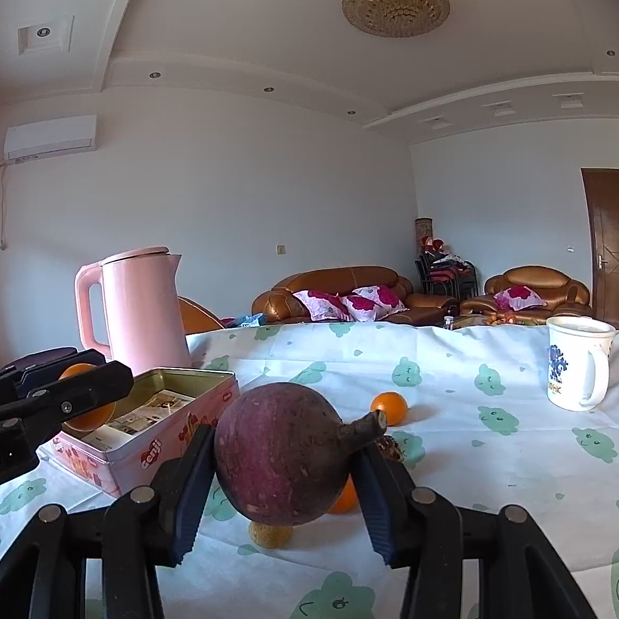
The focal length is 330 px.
Is the x-value of the pink kettle larger than that of the larger orange at (392, 404) in the image? -> no
If x-coordinates increased from the right edge toward the left edge, would the pink kettle have a lower x-coordinate than the dark wrinkled fruit at (283, 447)? -> no
Tap the larger orange at (392, 404) on its left side, camera view. Does the larger orange at (392, 404) end up closer or farther, relative to the dark wrinkled fruit at (283, 447)? -> farther
Moving straight at a fixed speed, which of the larger orange at (392, 404) or the pink kettle would take the camera fewer seconds to touch? -> the larger orange
